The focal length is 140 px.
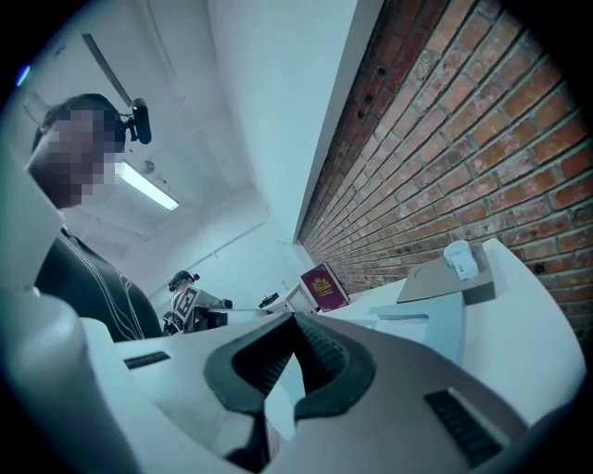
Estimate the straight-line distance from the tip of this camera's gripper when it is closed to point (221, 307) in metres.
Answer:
0.19

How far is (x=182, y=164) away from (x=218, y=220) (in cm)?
127.1

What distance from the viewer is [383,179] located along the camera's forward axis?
515 millimetres

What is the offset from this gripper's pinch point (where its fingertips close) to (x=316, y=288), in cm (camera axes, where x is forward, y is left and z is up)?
(52.7, -9.8, -18.8)

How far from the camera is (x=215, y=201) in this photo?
8.842ft

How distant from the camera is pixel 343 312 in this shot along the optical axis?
52.0 cm

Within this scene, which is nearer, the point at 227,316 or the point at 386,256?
the point at 227,316

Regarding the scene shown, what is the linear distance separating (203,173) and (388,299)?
2.75m

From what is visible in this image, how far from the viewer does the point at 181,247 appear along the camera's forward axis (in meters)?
2.37

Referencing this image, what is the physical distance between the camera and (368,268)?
3.158 ft

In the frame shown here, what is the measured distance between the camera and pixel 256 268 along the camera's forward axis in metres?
2.41

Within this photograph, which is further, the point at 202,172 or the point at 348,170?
the point at 202,172

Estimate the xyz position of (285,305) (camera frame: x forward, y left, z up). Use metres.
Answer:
(1.638, 0.141, -0.859)

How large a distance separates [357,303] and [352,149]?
68.5 cm

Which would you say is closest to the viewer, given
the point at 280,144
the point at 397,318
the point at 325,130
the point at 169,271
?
the point at 397,318

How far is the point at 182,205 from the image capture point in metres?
2.23

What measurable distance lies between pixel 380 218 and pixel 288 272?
2.00 metres

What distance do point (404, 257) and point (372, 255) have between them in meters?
0.25

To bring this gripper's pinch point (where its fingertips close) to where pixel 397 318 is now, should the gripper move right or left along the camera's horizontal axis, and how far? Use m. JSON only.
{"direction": "right", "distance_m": 0.258}

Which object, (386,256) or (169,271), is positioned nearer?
(386,256)

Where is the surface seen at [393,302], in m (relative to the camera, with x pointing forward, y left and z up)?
(0.372, -0.307, -0.208)

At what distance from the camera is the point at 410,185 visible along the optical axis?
419 millimetres

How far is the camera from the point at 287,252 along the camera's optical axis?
2527mm

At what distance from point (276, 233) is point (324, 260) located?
1161 mm

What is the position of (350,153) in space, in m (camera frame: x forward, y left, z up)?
(0.587, -0.256, 0.403)

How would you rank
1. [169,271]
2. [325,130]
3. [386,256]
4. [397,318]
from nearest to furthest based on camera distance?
[397,318], [325,130], [386,256], [169,271]

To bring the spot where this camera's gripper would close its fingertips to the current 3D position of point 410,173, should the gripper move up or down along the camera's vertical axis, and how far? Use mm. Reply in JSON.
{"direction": "up", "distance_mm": 280}
